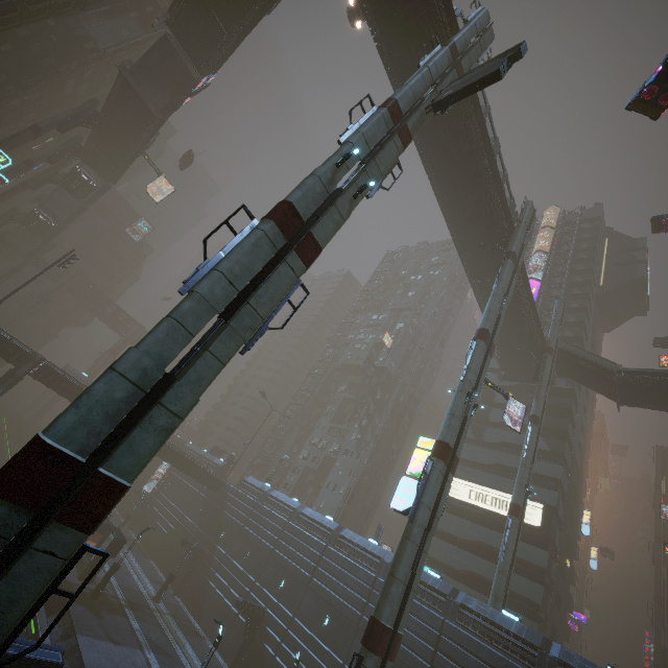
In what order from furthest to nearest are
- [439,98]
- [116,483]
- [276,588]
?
[276,588] → [439,98] → [116,483]

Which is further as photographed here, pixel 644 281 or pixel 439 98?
pixel 644 281

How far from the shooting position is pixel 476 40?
869 inches

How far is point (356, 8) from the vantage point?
2872 cm

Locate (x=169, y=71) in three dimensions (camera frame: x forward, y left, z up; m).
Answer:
(35.22, 17.33, 27.68)

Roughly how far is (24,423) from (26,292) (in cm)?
2897

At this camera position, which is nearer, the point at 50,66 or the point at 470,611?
the point at 470,611

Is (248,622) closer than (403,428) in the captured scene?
Yes

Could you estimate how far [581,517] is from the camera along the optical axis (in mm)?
45750

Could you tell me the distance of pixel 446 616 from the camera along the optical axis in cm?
2414

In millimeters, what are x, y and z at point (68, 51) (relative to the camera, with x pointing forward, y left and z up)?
(41844, 33279, 35371)

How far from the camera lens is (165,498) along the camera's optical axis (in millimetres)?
50625

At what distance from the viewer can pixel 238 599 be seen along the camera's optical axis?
29016 mm

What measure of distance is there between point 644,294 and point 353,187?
64888 mm

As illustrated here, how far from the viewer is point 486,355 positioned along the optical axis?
23125 millimetres

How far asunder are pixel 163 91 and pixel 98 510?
144 feet

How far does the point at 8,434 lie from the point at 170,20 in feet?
232

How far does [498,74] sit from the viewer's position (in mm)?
14594

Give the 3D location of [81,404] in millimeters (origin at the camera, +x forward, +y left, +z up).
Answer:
(7156, 5401, -1510)

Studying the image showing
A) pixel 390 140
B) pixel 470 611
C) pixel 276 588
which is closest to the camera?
pixel 390 140

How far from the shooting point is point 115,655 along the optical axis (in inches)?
847

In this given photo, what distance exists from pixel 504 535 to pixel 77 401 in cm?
3135

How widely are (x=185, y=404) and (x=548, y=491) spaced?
4102 cm
